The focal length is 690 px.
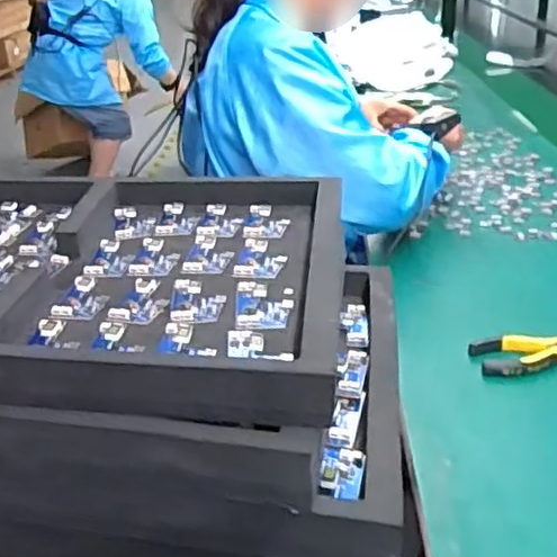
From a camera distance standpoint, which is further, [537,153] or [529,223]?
[537,153]

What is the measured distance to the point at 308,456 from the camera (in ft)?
1.222

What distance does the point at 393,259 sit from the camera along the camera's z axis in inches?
38.39

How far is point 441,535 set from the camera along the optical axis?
58.9 centimetres

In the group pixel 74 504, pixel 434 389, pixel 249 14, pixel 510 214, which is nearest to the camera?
pixel 74 504

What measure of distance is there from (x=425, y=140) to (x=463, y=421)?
482mm

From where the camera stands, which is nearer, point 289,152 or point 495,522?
point 495,522

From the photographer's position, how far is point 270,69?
93.4 cm

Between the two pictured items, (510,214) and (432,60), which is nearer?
(510,214)

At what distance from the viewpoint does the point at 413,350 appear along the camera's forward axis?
0.788 meters

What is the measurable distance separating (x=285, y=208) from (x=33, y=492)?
30.4 centimetres

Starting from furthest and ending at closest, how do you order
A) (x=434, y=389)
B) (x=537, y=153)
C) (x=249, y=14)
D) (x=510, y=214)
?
(x=537, y=153)
(x=510, y=214)
(x=249, y=14)
(x=434, y=389)

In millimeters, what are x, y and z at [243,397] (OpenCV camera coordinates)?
(-20, 62, 378)

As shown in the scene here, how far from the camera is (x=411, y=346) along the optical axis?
798 mm

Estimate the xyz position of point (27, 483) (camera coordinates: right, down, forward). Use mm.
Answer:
(-157, 126, 429)

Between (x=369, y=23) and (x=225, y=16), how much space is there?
1311mm

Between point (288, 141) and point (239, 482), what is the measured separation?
63.4cm

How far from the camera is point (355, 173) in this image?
3.020ft

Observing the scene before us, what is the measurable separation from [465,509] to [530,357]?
213 millimetres

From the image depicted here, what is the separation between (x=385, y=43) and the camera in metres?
2.015

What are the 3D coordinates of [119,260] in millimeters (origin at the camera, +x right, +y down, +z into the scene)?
(-127, -15, 540)

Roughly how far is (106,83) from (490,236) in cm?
202.5

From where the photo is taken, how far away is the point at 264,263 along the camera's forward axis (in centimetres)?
52.1
